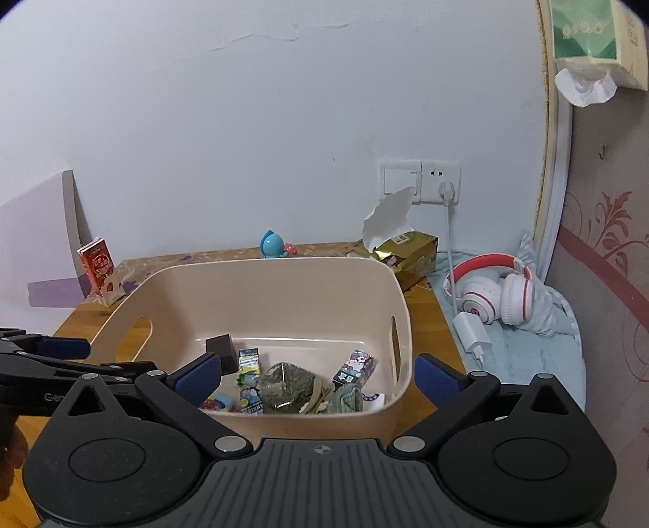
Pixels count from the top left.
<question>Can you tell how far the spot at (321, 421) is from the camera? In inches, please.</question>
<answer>Approx. 6.8 inches</answer>
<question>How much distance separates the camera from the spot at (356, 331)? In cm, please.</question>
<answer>Approx. 37.9 centimeters</answer>
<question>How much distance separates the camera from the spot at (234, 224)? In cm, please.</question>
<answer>Approx. 65.6 centimeters</answer>
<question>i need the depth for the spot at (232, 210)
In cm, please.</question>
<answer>Approx. 63.8 centimeters</answer>
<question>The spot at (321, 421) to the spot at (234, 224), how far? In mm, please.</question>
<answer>Approx. 567 millimeters</answer>
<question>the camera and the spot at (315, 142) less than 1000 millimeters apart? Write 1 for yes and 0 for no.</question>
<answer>1</answer>
